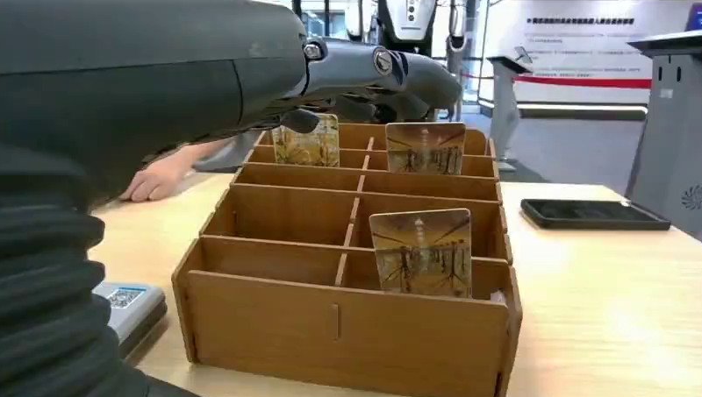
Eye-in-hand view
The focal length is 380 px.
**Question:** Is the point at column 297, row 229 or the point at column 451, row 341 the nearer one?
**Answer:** the point at column 451, row 341

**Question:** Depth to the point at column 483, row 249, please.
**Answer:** 26.0 centimeters

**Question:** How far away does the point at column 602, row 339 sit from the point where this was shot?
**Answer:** 26.6 centimeters

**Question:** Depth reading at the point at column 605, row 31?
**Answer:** 536.8 centimeters

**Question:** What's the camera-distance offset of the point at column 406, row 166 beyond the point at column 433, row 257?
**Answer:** 6.7 centimeters

